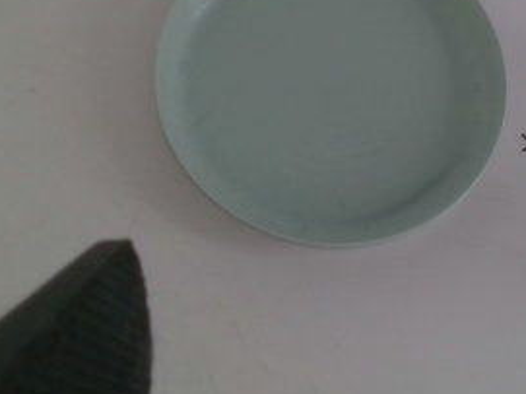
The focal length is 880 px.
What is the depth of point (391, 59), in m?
0.506
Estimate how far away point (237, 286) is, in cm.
43.6
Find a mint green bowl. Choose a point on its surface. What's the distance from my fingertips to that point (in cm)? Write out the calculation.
Where the fingertips would meet: pixel (420, 301), depth ≈ 11.9 cm
Mint green bowl: pixel (328, 65), depth ≈ 49.6 cm
Ahead = object depth − fingertip depth = 49.6 − 11.9 = 37.7 cm
Right of the fingertips ≈ -3.9 cm
Down from the fingertips ≈ -3.5 cm
Straight-line distance = √(ahead² + right² + down²) = √(37.7² + (-3.9)² + (-3.5)²) = 38.1 cm
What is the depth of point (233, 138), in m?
0.466
